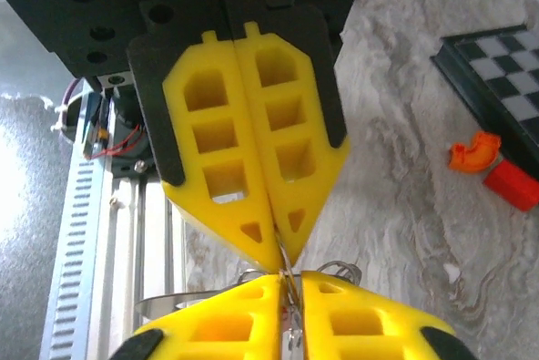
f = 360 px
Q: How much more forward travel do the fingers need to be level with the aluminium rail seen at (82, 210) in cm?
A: 26.3 cm.
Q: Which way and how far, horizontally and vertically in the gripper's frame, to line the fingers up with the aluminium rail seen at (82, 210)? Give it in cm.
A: 23.0 cm left, 15.3 cm down.
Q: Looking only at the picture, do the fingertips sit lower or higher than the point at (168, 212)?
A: Lower.
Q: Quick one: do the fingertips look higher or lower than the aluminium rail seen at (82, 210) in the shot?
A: Lower.
